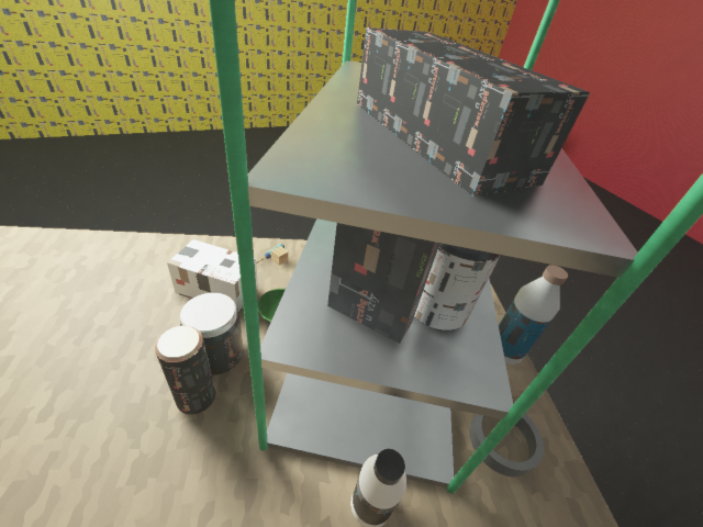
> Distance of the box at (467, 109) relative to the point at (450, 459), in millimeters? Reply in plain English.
Estimated: 440mm.
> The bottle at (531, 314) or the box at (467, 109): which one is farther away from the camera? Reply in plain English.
That would be the bottle.
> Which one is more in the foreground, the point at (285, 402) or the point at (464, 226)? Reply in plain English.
The point at (464, 226) is nearer the lens.
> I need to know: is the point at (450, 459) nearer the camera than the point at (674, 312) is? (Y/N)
Y
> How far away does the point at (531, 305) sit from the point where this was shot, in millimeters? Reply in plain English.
The camera is 548mm from the point at (531, 305).
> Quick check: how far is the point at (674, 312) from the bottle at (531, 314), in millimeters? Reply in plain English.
About 1998mm.
